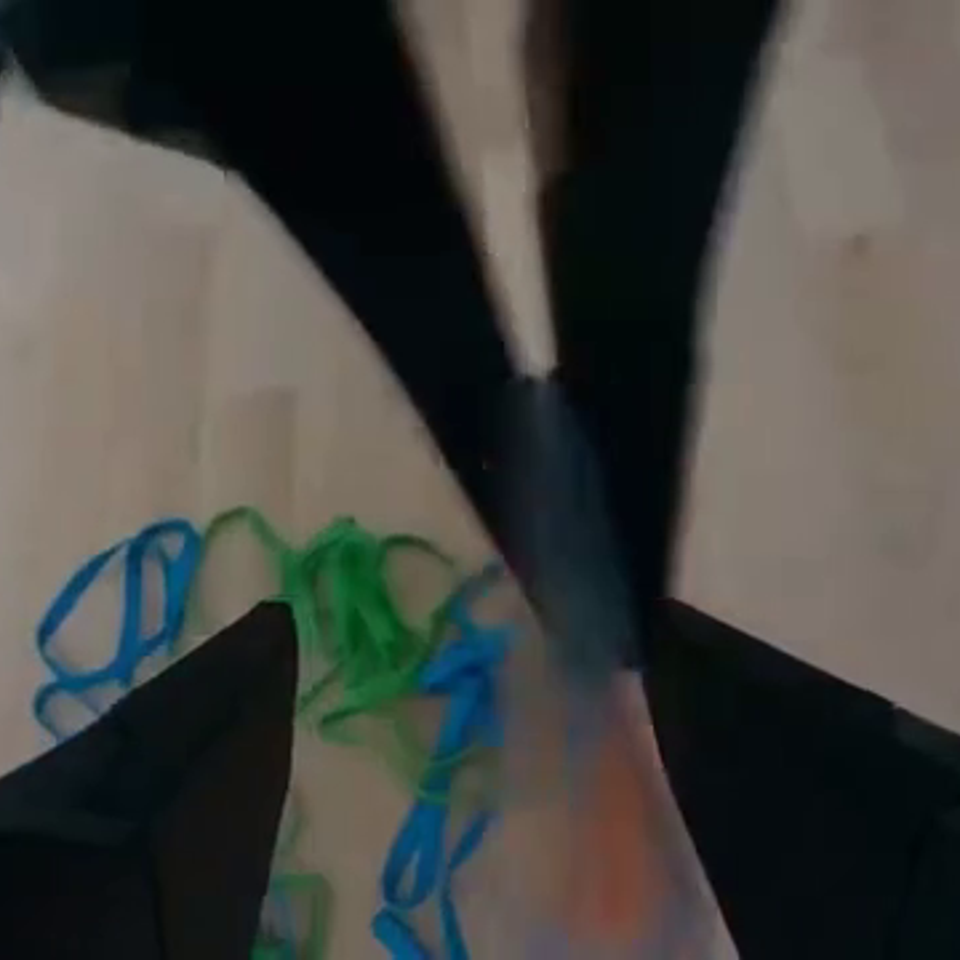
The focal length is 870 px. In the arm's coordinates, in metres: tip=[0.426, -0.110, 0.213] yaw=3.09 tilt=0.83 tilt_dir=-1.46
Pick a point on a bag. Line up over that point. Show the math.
Bag: pixel (596, 774)
Going straight down, the gripper lands at: (537, 813)
Error right in the picture ≈ 0.020 m
Error up in the picture ≈ 0.011 m
Picture right, in the arm's axes = (cos(yaw), sin(yaw)) = (cos(3.09), sin(3.09)) = (-0.999, 0.052)
Picture up, in the arm's axes = (-sin(yaw), cos(yaw)) = (-0.052, -0.999)
Move = error right · picture right + error up · picture up = 0.020 · (-0.999, 0.052) + 0.011 · (-0.052, -0.999) = (-0.021, -0.010) m
Goal = tip + move = (0.426, -0.110) + (-0.021, -0.010) = (0.405, -0.120) m
Distance to move = √((-0.021)² + (-0.010)²) = 0.023 m
Lined up before moving (within 0.02 m)? 0.023 ≥ 0.02, so no
